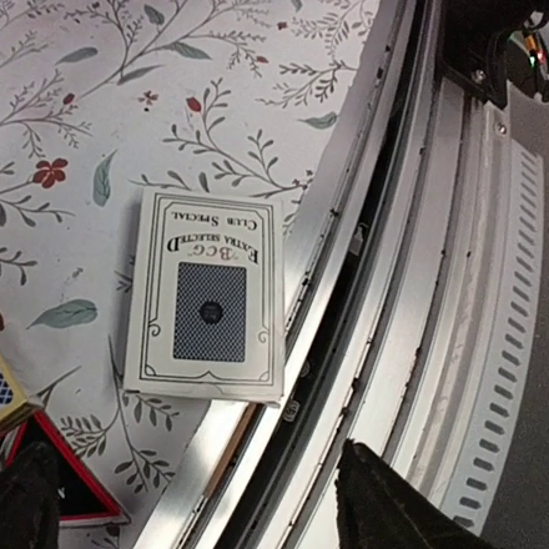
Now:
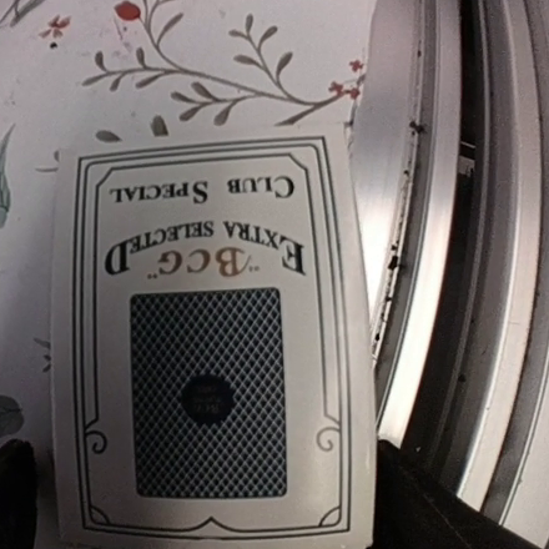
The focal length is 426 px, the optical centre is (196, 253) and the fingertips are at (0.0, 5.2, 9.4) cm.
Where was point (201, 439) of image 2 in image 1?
[207, 330]
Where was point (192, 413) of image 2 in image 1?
[204, 318]
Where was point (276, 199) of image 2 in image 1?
[248, 230]
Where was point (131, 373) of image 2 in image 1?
[176, 297]
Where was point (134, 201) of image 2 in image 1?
[183, 219]
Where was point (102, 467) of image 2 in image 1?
[156, 343]
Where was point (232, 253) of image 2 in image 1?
[227, 250]
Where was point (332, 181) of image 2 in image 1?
[273, 226]
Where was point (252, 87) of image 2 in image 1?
[254, 171]
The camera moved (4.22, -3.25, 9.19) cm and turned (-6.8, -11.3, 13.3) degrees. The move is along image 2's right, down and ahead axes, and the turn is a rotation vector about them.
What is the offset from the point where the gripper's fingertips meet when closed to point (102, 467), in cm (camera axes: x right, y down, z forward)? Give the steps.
Same point in image 1: (156, 343)
Lens distortion: too large to triangulate
Depth by eye ≈ 7.4 cm
Right of the camera ≈ -1.8 cm
Down from the camera ≈ 4.2 cm
Offset = (right, down, depth) - fingertips = (-1.8, 4.2, 7.4) - (0.0, 5.2, 9.4) = (-1.8, -1.0, -2.0) cm
Is that point where the fingertips would close? maybe
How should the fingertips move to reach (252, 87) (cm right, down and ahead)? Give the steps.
Same point in image 1: (254, 171)
Lens distortion: small
Corrected for the turn = (254, 171) rotated by (6.8, 11.3, -13.3) degrees = (317, 90)
Shift in x = 317 - 252 = 65 px
Pixels from centre = 317 - 196 = 121 px
Depth = (focal length * move right - pixels from centre * move ahead) / shift = (426 * 4.22 - 121 * 9.19) / 65 = (1797.72 - 1111.99) / 65 = 685.73 / 65 = 10.5 cm
Right of the camera ≈ 1.5 cm
Down from the camera ≈ -4.4 cm
Offset = (right, down, depth) - fingertips = (1.5, -4.4, 10.5) - (0.0, 5.2, 9.4) = (1.5, -9.6, 1.1) cm
Is that point where the fingertips would close? no
